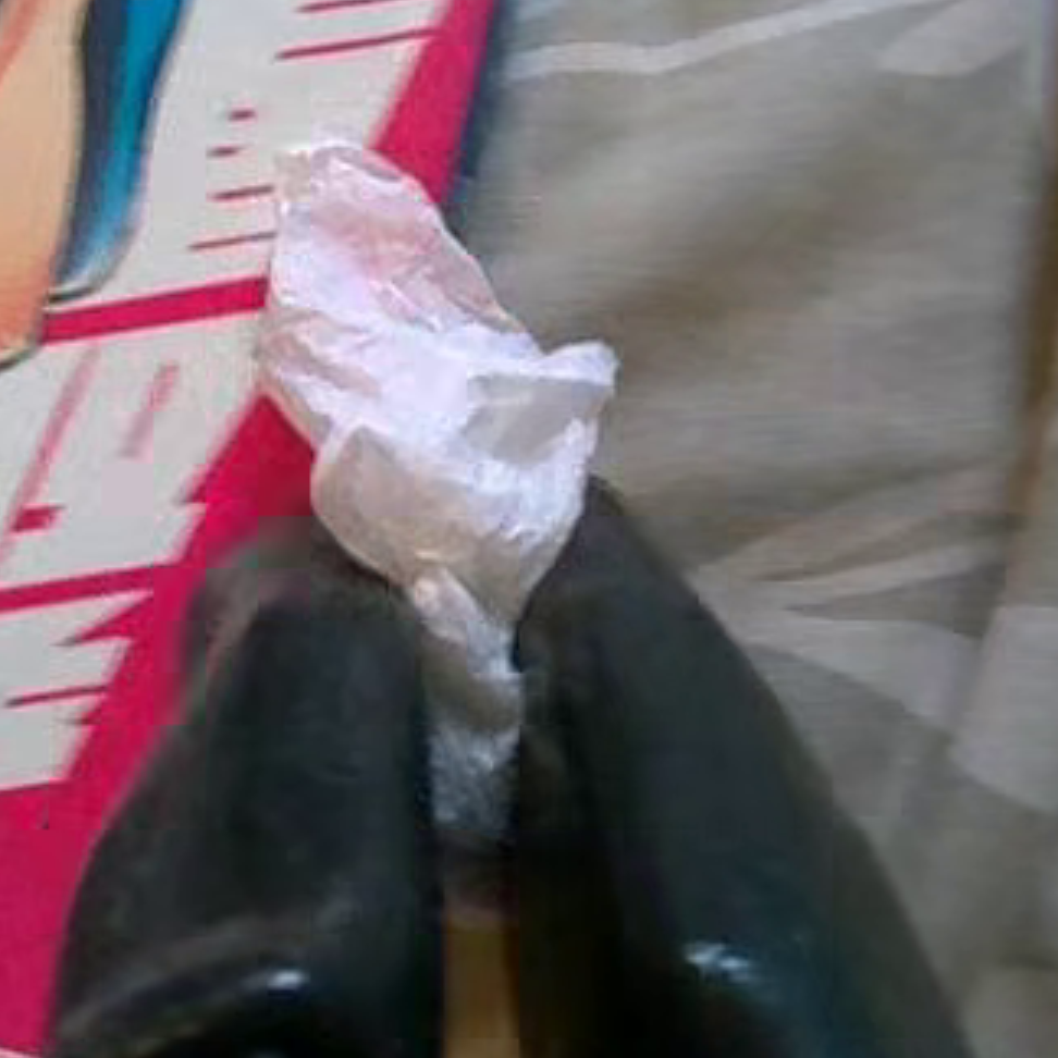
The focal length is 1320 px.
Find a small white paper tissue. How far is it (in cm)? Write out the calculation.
Location: (455, 429)
Endpoints: (324, 523), (597, 415)
Span in pixels = sqrt((597 - 324)^2 + (523 - 415)^2) = 294 px
True span ≈ 2.2 cm
Depth = focal length * true span / span in pixels = 1320 * 2.2 / 294 = 9.9 cm
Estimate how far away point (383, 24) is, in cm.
10.4
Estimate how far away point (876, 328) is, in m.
0.10
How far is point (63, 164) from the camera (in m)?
0.11
